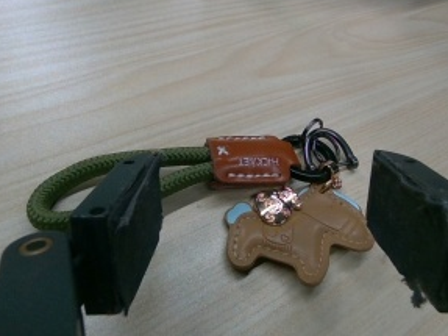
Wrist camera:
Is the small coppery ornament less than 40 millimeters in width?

yes

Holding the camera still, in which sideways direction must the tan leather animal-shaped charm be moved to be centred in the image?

left

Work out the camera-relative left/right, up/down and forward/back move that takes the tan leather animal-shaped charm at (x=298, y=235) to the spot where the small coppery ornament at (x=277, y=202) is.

left: 7 millimeters; up: 11 millimeters; forward: 8 millimeters

